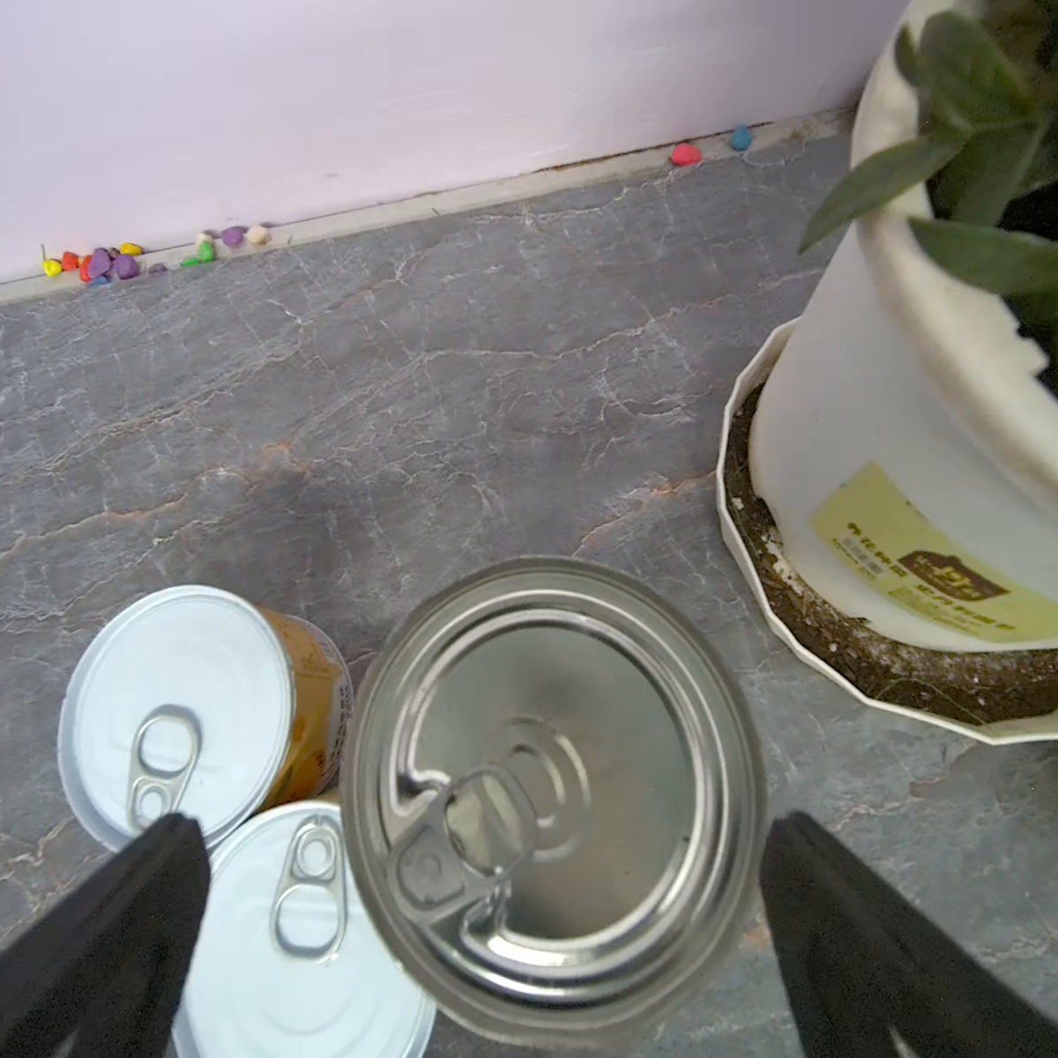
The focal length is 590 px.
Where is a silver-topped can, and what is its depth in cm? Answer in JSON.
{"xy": [558, 787], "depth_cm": 12.3}
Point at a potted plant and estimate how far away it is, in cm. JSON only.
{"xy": [1034, 438], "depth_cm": 9.6}
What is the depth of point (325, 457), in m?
0.267
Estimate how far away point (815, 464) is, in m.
0.181
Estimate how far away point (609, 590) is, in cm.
13.4
